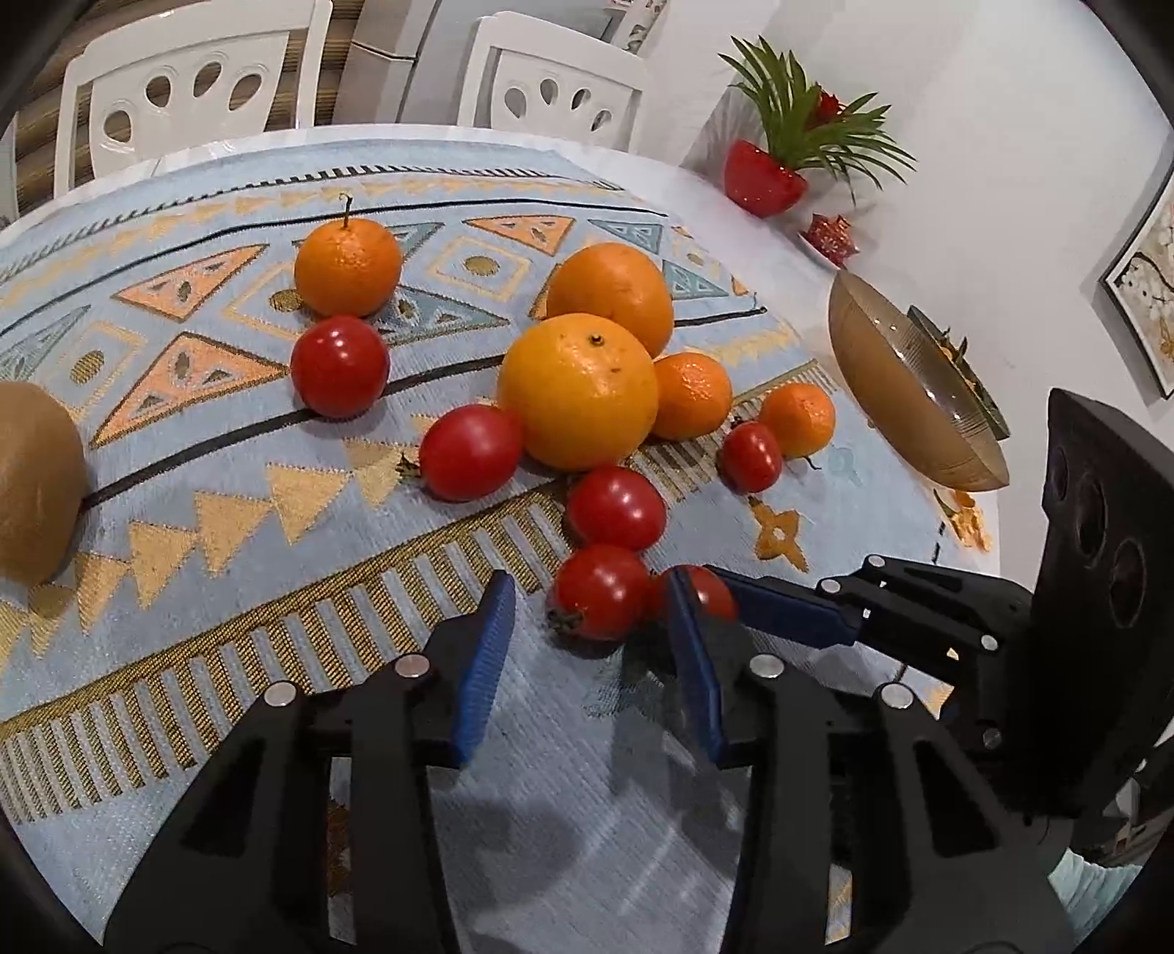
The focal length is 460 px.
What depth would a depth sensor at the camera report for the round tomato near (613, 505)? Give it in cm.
13.8 cm.
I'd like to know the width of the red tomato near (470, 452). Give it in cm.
3.1 cm.
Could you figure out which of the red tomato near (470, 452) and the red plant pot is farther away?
The red plant pot.
